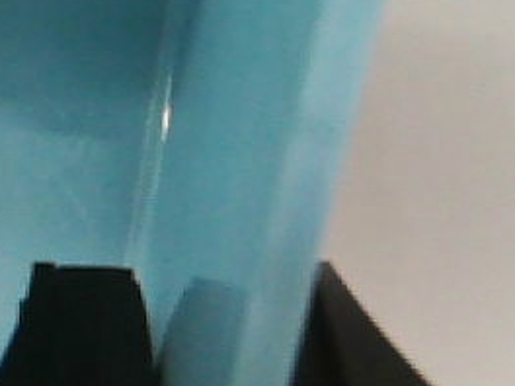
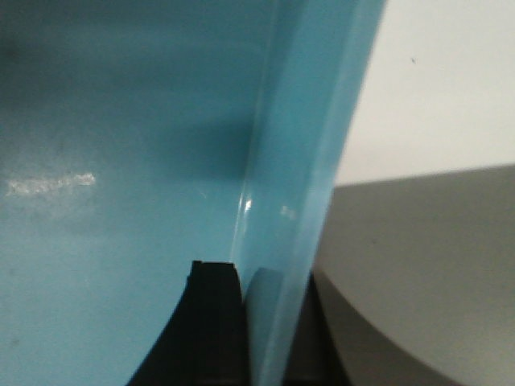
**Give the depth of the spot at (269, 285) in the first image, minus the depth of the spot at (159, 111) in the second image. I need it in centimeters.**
-7.8 cm

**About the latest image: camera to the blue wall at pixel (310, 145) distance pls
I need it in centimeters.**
8.8 cm

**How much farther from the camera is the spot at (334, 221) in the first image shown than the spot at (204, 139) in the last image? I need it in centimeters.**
2.9 cm

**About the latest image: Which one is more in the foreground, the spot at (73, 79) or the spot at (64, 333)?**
the spot at (73, 79)

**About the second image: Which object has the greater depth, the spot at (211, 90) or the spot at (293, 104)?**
the spot at (211, 90)

